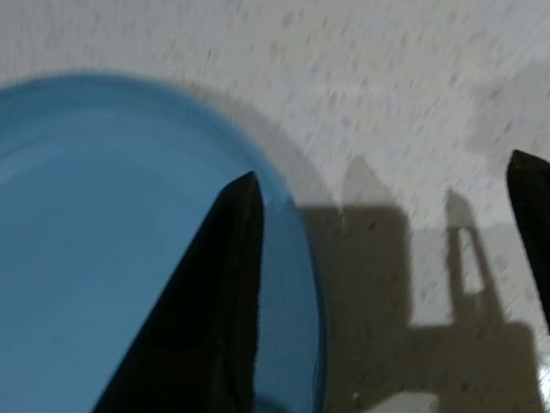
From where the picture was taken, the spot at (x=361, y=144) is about 19.2 centimeters away.
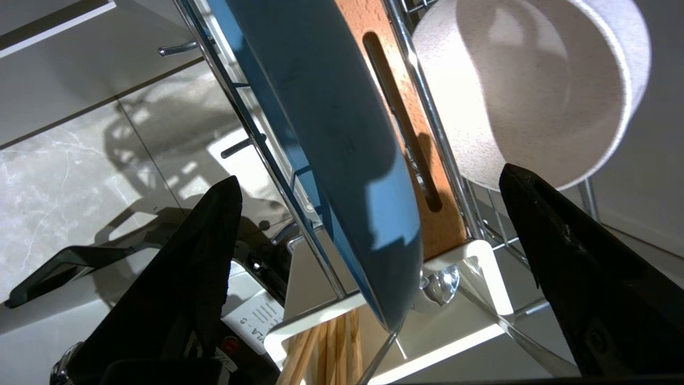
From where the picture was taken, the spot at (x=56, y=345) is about 58.3 centimeters away.
